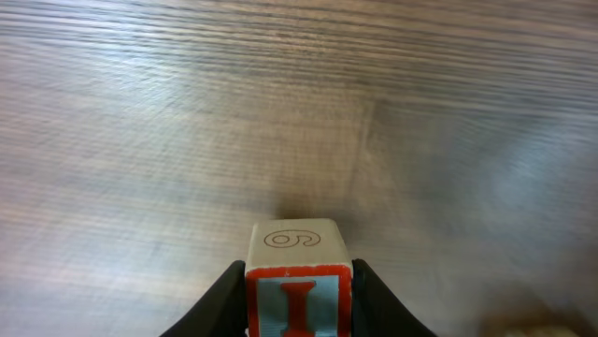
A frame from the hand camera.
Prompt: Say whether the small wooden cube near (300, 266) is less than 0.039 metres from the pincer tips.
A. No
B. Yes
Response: B

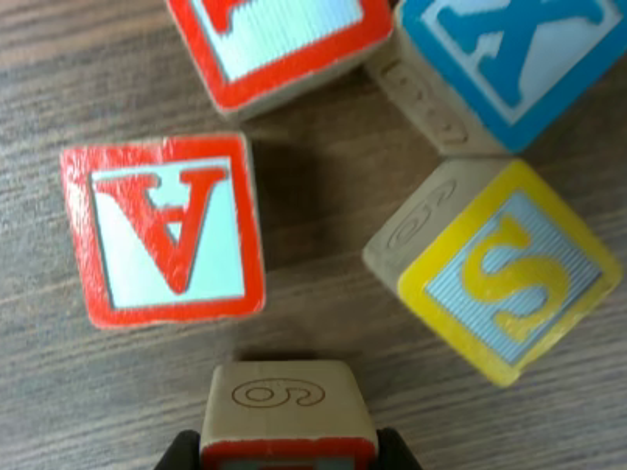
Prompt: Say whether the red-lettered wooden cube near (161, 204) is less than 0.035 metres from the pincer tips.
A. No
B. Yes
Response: A

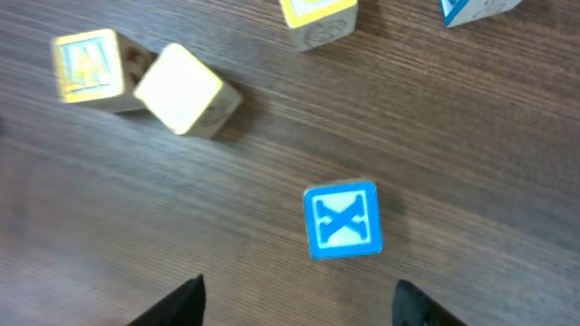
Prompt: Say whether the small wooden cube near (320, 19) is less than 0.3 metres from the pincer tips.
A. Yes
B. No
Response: A

